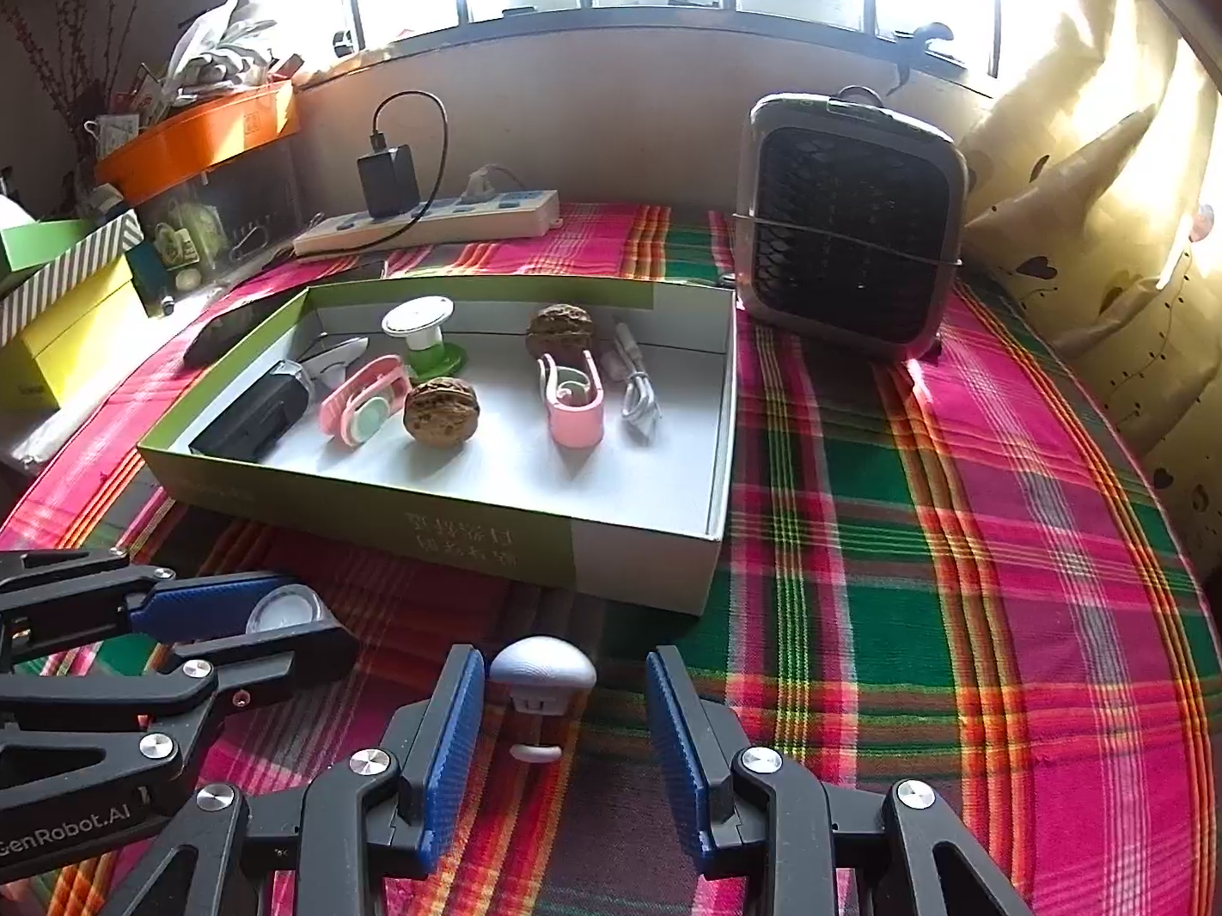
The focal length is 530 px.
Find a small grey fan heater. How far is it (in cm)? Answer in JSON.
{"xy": [852, 193], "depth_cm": 18.2}
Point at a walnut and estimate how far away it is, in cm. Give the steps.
Pixel: (441, 406)
Edge pixels: (437, 447), (445, 377)
Apparent span = sqrt((445 - 437)**2 + (447 - 377)**2) = 70 px
Actual span ~ 2.8 cm
Depth = focal length * actual span / apparent span = 530 * 2.8 / 70 = 21.2 cm
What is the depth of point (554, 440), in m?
0.206
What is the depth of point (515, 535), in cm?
14.4
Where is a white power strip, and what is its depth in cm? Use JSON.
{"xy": [512, 212], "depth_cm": 37.6}
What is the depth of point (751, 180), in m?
0.207
